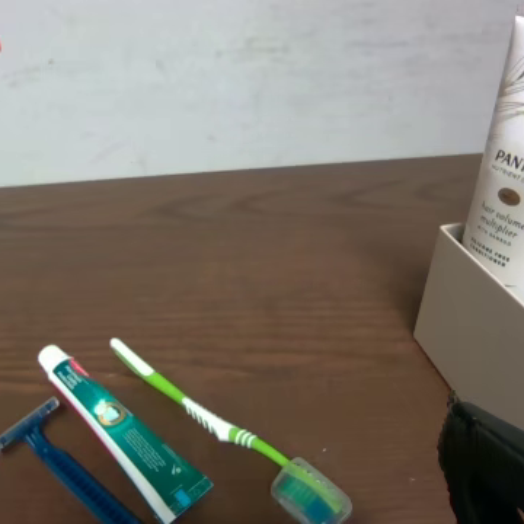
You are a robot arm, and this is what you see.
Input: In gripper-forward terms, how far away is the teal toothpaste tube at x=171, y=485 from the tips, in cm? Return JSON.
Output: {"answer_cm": 10.2}
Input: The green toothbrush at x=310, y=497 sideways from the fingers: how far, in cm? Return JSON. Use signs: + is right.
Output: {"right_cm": 5.4}
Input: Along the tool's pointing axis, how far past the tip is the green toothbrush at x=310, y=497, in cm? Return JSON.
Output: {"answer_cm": 8.9}
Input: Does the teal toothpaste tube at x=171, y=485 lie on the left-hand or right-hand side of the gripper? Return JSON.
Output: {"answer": "left"}
